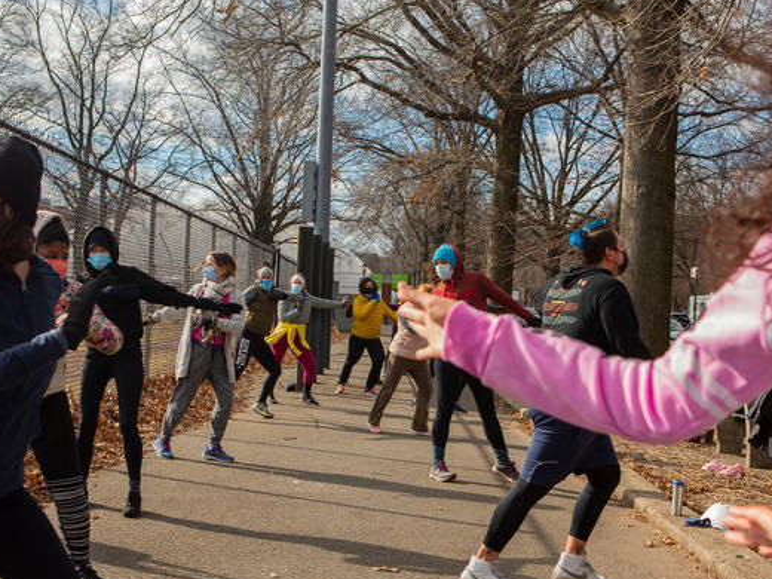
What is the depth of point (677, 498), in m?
5.988
